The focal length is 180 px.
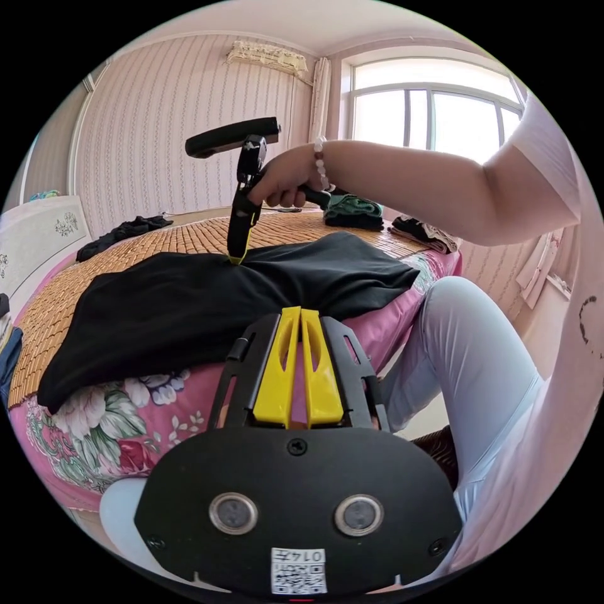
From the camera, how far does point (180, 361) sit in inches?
5.57

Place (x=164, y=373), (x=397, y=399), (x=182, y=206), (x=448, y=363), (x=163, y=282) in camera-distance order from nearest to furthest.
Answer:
(x=164, y=373) → (x=163, y=282) → (x=448, y=363) → (x=397, y=399) → (x=182, y=206)

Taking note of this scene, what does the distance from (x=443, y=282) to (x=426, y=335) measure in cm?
14.0

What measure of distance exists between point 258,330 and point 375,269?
26.6 centimetres

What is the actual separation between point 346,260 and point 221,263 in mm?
229

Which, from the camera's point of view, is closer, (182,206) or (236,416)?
(236,416)

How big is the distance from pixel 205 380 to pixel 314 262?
0.258 m

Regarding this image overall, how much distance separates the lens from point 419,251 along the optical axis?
0.539 metres

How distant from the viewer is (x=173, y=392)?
12.5cm

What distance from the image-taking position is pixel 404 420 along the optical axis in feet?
1.543

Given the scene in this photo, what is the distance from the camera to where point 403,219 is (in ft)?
2.210

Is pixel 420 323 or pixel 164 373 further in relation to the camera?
pixel 420 323

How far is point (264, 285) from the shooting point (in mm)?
237

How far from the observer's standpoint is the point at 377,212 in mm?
681

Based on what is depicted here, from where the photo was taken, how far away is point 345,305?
0.237m

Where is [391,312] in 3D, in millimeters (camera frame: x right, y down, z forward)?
(152, 6, 287)

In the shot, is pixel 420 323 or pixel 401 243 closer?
pixel 420 323

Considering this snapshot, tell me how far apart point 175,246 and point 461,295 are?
2.640 ft

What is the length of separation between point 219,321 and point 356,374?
147 mm

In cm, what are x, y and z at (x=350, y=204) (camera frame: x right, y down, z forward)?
(20.9, -45.8, 69.1)

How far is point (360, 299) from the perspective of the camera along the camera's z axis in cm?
24.8

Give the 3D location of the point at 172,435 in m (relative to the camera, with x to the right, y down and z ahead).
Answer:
(-0.117, 0.113, 0.107)

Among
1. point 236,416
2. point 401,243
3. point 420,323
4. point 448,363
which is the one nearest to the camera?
point 236,416
